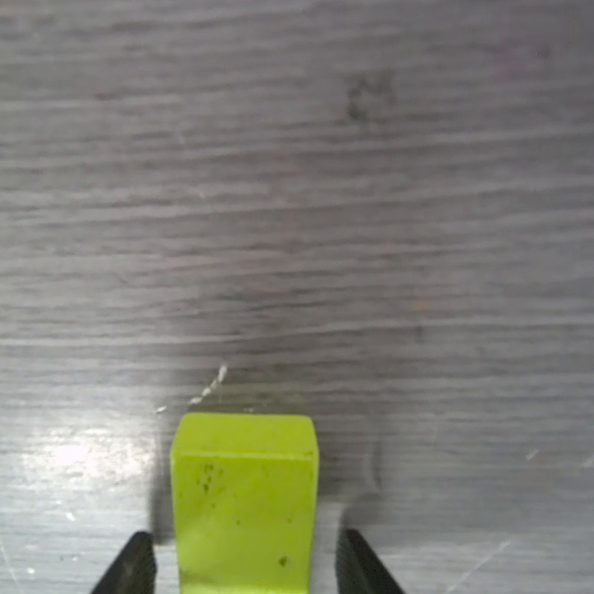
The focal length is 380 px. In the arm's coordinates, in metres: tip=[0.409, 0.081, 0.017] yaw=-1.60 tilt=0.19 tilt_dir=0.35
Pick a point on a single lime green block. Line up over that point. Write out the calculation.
Single lime green block: pixel (242, 495)
Going straight down, the gripper lands at: (256, 549)
Gap right in the picture: about -0.001 m
Gap up in the picture: about 0.027 m
Picture right, in the arm's axes = (cos(yaw), sin(yaw)) = (cos(-1.60), sin(-1.60)) = (-0.029, -1.000)
Picture up, in the arm's axes = (-sin(yaw), cos(yaw)) = (1.000, -0.029)
Move = gap right * picture right + gap up * picture up = -0.001 * (-0.029, -1.000) + 0.027 * (1.000, -0.029) = (0.027, 0.000) m
Target = tip + move = (0.409, 0.081) + (0.027, 0.000) = (0.436, 0.081) m
Distance to move = sqrt(0.027^2 + 0.000^2) = 0.027 m
Lined up before the move (within 0.02 m)? 0.027 >= 0.02, so no
